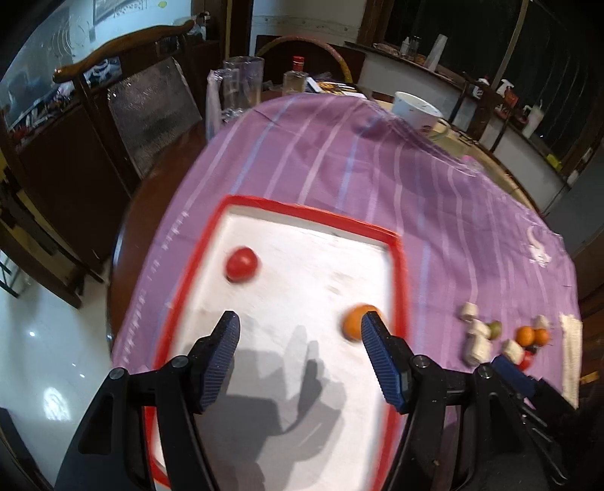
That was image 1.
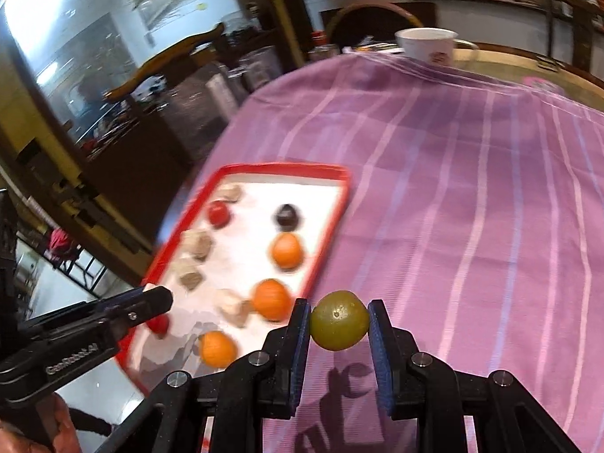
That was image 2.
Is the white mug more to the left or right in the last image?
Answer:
Right.
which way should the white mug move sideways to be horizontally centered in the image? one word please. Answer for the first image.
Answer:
Left.
